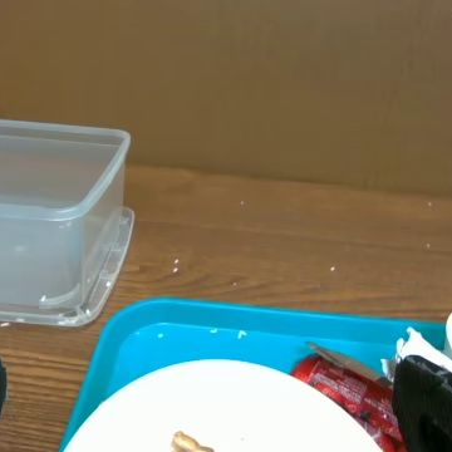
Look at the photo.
The white plate located at (237, 403) vs. the red wrapper located at (363, 396) — which is nearer the gripper?
Answer:
the white plate
Are the gripper fingertips closer than 6 inches to the tray located at (167, 332)?
Answer:
no
